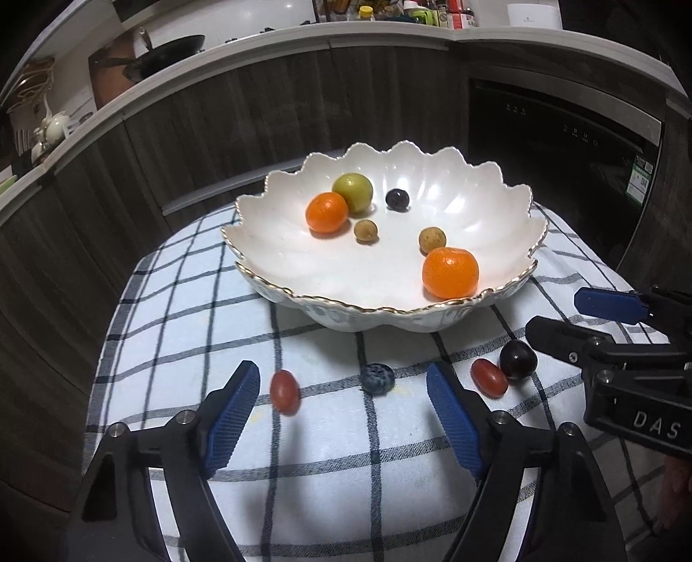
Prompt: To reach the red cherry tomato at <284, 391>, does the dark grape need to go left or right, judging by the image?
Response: left

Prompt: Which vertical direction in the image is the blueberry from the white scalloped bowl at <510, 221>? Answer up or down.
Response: down

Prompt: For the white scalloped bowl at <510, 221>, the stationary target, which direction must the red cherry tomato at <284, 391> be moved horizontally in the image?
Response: right

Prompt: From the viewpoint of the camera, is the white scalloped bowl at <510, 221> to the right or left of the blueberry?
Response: right

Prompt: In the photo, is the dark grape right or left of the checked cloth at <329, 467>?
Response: right

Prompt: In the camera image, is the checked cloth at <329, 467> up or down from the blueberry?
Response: down

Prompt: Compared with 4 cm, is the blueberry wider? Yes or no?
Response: no

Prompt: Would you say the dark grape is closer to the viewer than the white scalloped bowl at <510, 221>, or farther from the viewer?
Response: closer

